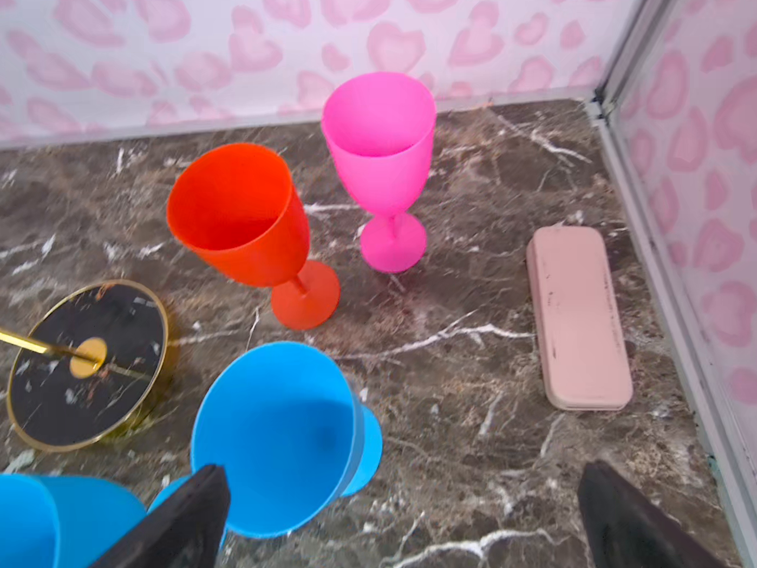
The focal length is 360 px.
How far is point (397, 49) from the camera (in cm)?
45.9
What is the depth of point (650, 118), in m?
0.459
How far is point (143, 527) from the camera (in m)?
0.066
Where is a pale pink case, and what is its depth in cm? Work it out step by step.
Location: (586, 370)
Edge pixels: (562, 226), (592, 409)
Apparent span = sqrt((592 - 562)^2 + (409 - 226)^2) = 185 px
Actual span ≈ 16.3 cm
Depth = focal length * actual span / apparent span = 360 * 16.3 / 185 = 31.7 cm
